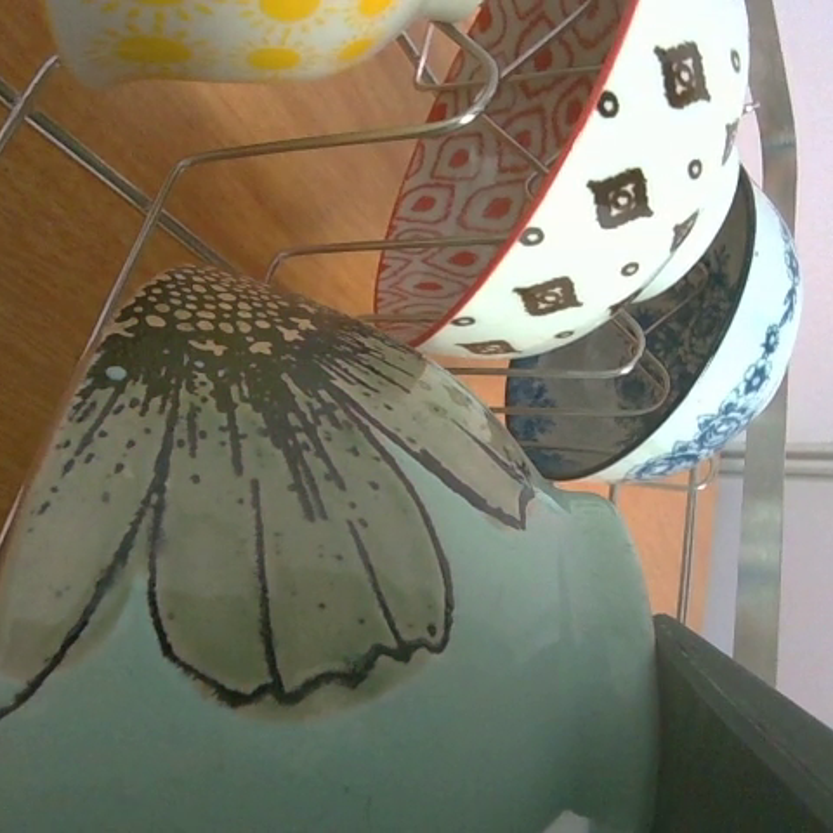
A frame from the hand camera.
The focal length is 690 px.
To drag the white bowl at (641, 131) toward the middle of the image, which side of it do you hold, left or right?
left
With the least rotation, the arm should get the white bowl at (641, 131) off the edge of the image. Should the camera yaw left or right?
left
